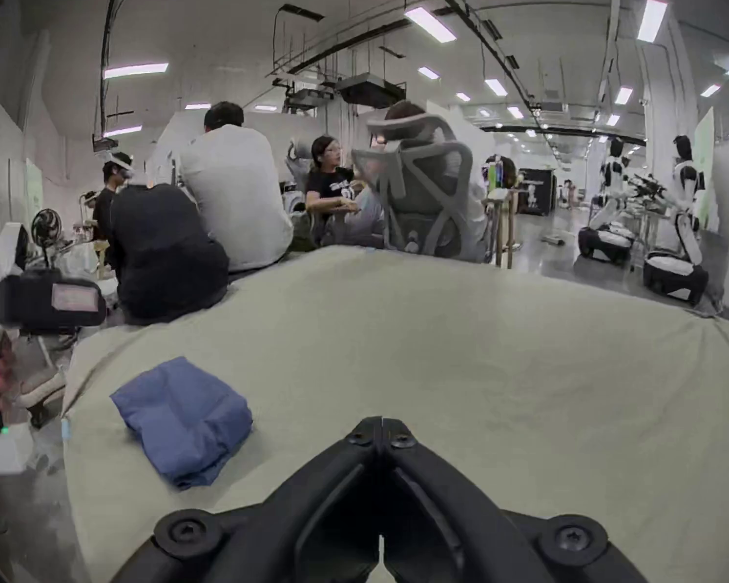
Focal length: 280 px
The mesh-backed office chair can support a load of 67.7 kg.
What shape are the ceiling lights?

They are long, narrow rectangles.

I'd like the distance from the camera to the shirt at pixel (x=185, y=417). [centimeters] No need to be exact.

approx. 27 centimetres

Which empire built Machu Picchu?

The Inca Empire built Machu Picchu.

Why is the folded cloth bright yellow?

The folded cloth isn't yellow; it's blue.

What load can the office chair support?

The office chair can support 67.7 kg.

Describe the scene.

A black gripper points over a pale, cloth-covered surface with a folded piece of fabric on the left. Behind it, several people are sitting in a large, brightly lit indoor space. Wheeled robots stand on the right, and a fan is on the left.

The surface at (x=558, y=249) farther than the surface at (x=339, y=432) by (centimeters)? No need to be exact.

approx. 280 centimetres

